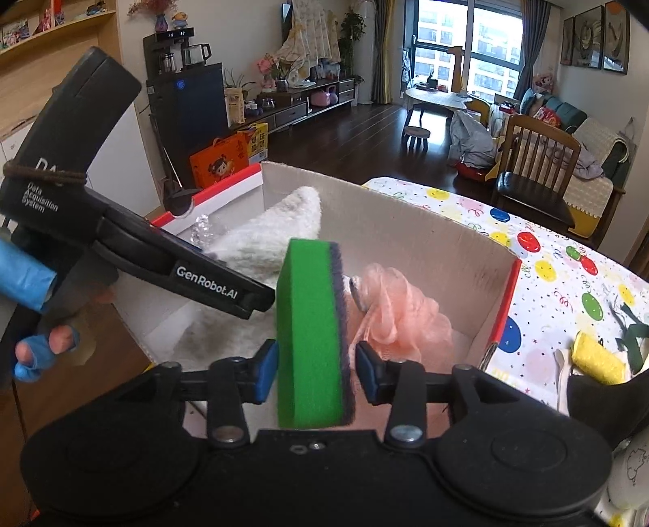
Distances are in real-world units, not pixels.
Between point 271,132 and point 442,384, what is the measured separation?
2.740 m

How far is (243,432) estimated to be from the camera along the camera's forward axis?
6.2 centimetres

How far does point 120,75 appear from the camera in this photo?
95 mm

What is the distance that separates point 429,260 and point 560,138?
1.563 m

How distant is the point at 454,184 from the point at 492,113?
1.950 meters

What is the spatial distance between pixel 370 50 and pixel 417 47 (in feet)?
2.807

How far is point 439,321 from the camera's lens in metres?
0.189

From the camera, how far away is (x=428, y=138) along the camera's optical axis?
8.523ft

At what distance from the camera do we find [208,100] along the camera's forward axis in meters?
1.698

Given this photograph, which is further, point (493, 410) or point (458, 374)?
point (458, 374)

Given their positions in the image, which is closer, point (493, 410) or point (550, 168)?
point (493, 410)

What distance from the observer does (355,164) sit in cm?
227.6

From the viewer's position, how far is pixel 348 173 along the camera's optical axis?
2159 mm

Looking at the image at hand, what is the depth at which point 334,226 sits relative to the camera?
0.985 feet

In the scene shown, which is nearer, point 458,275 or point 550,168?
point 458,275

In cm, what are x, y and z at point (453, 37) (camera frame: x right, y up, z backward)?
(198.8, 352.0, -307.0)

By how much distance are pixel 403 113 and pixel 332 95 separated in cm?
104.7

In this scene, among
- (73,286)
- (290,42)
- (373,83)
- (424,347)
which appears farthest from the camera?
(373,83)

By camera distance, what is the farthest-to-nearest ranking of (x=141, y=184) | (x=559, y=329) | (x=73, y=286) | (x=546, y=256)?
(x=141, y=184), (x=546, y=256), (x=559, y=329), (x=73, y=286)

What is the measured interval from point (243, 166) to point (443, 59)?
3.670 m

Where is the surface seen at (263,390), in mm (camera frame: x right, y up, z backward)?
(-20, -40, -101)

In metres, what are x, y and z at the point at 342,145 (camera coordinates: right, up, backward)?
(0.221, 1.216, -2.610)

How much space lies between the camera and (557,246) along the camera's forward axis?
0.373 m
